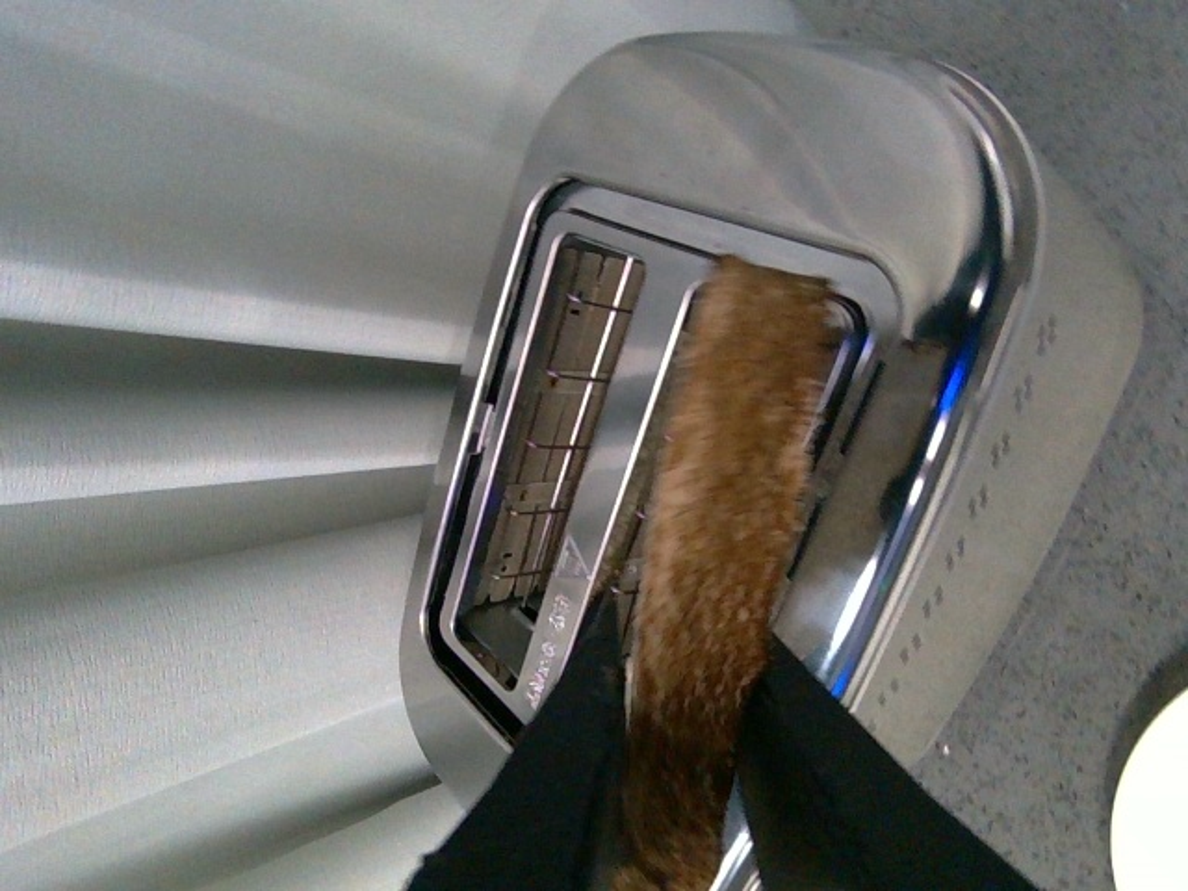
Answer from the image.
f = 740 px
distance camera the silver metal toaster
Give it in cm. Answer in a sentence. The z-distance from the camera to the silver metal toaster is 14.1 cm.
